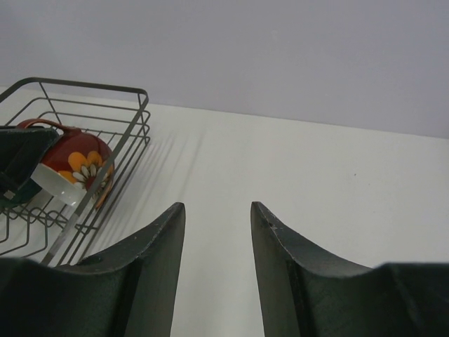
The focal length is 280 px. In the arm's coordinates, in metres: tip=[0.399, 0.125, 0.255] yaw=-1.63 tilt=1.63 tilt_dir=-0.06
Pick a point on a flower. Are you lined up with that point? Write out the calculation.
Flower: pixel (86, 168)
Going straight down, the gripper lands at: (226, 326)
Offset right in the picture ≈ -0.171 m
Offset up in the picture ≈ 0.150 m
Picture right, in the arm's axes = (cos(yaw), sin(yaw)) = (cos(-1.63), sin(-1.63)) = (-0.059, -0.998)
Picture up, in the arm's axes = (-sin(yaw), cos(yaw)) = (0.998, -0.059)
Move = offset right × picture right + offset up × picture up = -0.171 × (-0.059, -0.998) + 0.150 × (0.998, -0.059) = (0.160, 0.162) m
Target = tip + move = (0.399, 0.125) + (0.160, 0.162) = (0.559, 0.287) m
Length of the move = √(0.160² + 0.162²) = 0.228 m
Lined up (within 0.02 m)? 0.228 ≥ 0.02, so no
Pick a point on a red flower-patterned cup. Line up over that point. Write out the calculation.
Red flower-patterned cup: pixel (67, 170)
Going straight down, the gripper lands at: (226, 326)
Offset right in the picture ≈ -0.184 m
Offset up in the picture ≈ 0.137 m
Picture right, in the arm's axes = (cos(yaw), sin(yaw)) = (cos(-1.63), sin(-1.63)) = (-0.059, -0.998)
Picture up, in the arm's axes = (-sin(yaw), cos(yaw)) = (0.998, -0.059)
Move = offset right × picture right + offset up × picture up = -0.184 × (-0.059, -0.998) + 0.137 × (0.998, -0.059) = (0.148, 0.176) m
Target = tip + move = (0.399, 0.125) + (0.148, 0.176) = (0.547, 0.301) m
Length of the move = √(0.148² + 0.176²) = 0.230 m
Already lined up (within 0.02 m)? 0.230 ≥ 0.02, so no
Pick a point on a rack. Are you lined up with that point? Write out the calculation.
Rack: pixel (66, 227)
Going straight down, the gripper lands at: (226, 326)
Offset right in the picture ≈ -0.170 m
Offset up in the picture ≈ 0.071 m
Picture right, in the arm's axes = (cos(yaw), sin(yaw)) = (cos(-1.63), sin(-1.63)) = (-0.059, -0.998)
Picture up, in the arm's axes = (-sin(yaw), cos(yaw)) = (0.998, -0.059)
Move = offset right × picture right + offset up × picture up = -0.170 × (-0.059, -0.998) + 0.071 × (0.998, -0.059) = (0.081, 0.165) m
Target = tip + move = (0.399, 0.125) + (0.081, 0.165) = (0.480, 0.290) m
Length of the move = √(0.081² + 0.165²) = 0.184 m
Lined up (within 0.02 m)? 0.184 ≥ 0.02, so no
